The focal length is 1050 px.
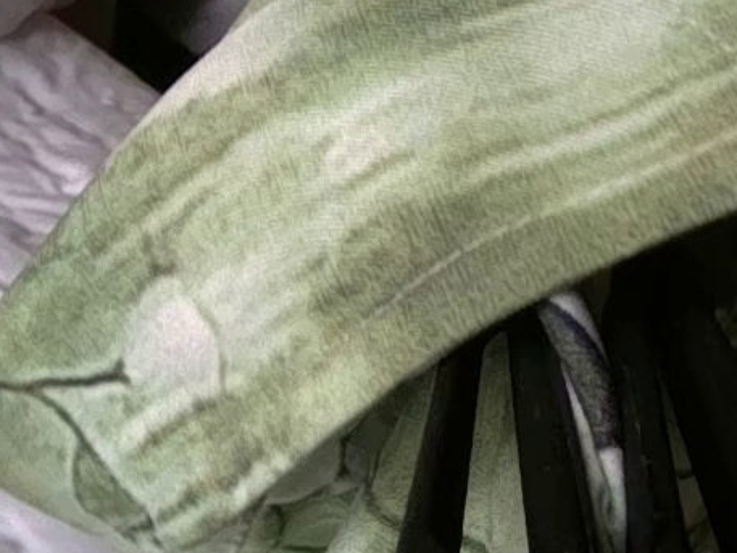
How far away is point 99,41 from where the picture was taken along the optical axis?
175.0 centimetres

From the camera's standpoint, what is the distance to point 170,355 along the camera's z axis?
11.5 cm

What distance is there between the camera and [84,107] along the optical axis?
0.995 m

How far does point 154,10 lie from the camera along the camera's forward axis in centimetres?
188.7

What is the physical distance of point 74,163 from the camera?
0.899 m

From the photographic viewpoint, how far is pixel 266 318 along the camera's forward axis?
108mm

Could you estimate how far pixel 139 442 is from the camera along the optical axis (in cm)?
11.6

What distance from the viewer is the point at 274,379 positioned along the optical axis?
0.106m
